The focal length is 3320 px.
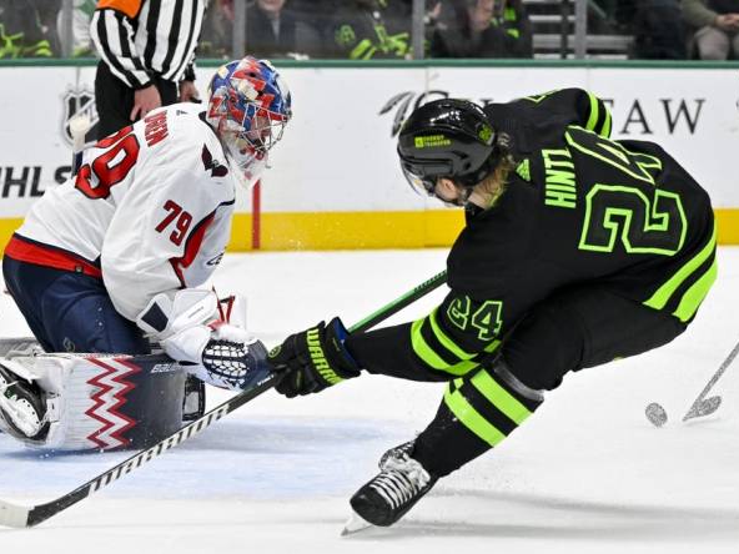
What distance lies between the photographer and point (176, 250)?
22.1 feet

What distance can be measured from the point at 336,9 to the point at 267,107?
815 cm

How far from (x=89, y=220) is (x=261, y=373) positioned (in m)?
0.55

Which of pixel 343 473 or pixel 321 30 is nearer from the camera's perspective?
pixel 343 473

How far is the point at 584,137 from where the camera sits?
562cm

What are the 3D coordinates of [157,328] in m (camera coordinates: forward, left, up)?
(6.81, 0.43, -0.11)

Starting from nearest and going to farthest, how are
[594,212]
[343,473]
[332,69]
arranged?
1. [594,212]
2. [343,473]
3. [332,69]

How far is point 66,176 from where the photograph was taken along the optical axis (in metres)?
13.6

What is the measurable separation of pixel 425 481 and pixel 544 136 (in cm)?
62

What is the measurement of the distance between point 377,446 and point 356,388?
139 cm

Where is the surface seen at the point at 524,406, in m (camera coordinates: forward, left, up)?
(5.34, -0.25, -0.21)

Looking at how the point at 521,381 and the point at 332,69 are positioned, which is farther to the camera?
the point at 332,69

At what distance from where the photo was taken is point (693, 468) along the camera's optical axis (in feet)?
21.8

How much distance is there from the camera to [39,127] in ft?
44.4

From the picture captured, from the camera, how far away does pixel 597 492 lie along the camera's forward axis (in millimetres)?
6197

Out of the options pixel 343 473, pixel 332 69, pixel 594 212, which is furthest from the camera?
pixel 332 69

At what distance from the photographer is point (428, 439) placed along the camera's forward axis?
5.43 metres

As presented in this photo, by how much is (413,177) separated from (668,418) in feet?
8.25

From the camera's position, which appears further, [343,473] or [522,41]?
[522,41]

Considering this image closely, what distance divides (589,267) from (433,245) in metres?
9.56

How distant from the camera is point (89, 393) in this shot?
21.4 feet

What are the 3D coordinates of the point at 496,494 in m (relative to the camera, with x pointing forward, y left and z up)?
(6.07, -0.23, -0.40)

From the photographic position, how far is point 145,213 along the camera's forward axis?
668 centimetres
